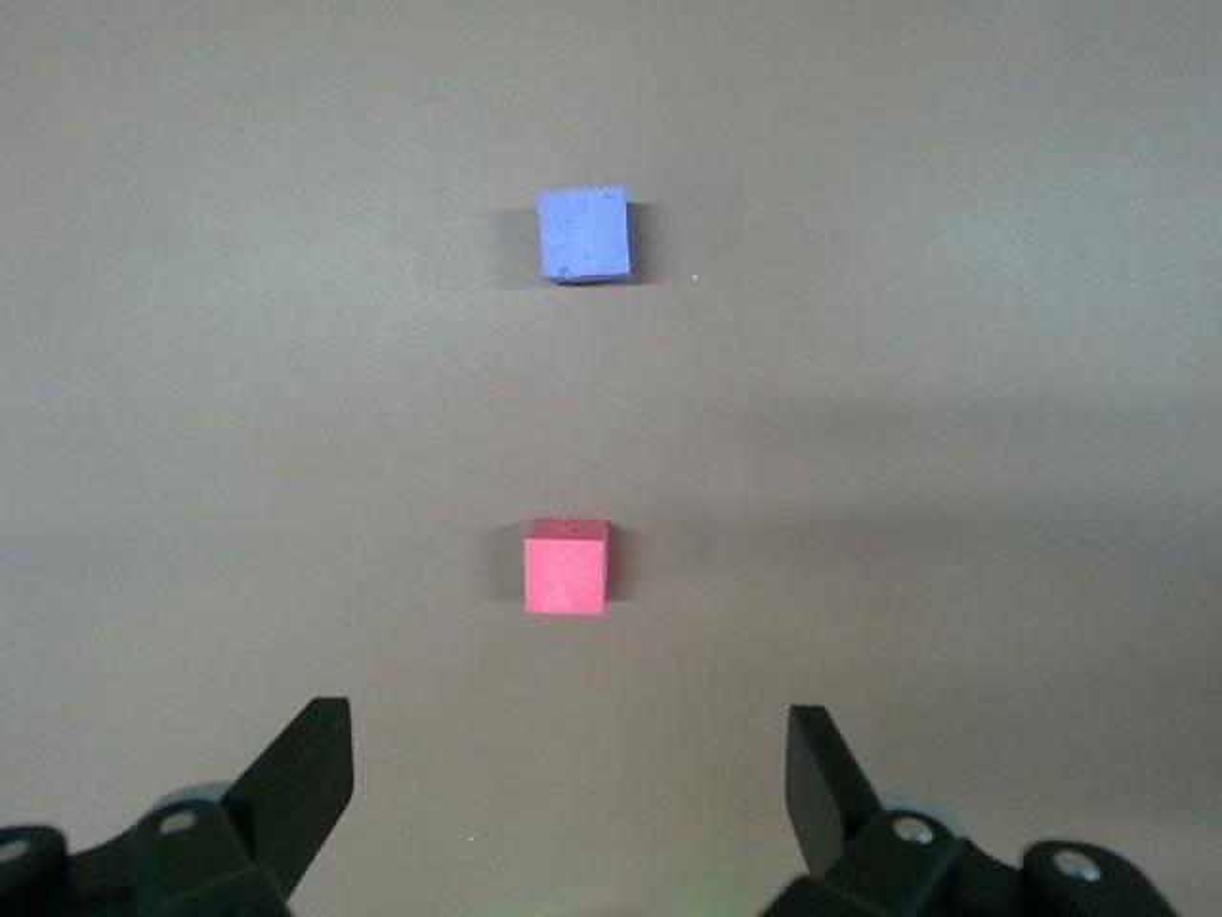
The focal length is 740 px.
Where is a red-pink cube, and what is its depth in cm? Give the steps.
Location: (566, 568)
Edges: (524, 566), (608, 566)
Apparent size = 608 - 524 = 84 px
Real size ≈ 6.4 cm
Depth = focal length · real size / apparent size = 740 · 6.4 / 84 = 56.4 cm
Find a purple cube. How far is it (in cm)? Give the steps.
Location: (585, 235)
Edges: (582, 187), (587, 283)
Apparent size = √((587 - 582)² + (283 - 187)²) = 96 px
Real size ≈ 6.4 cm
Depth = focal length · real size / apparent size = 740 · 6.4 / 96 = 49.3 cm
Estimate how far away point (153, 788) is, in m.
0.67
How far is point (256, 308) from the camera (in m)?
0.59
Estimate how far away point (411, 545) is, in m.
0.62
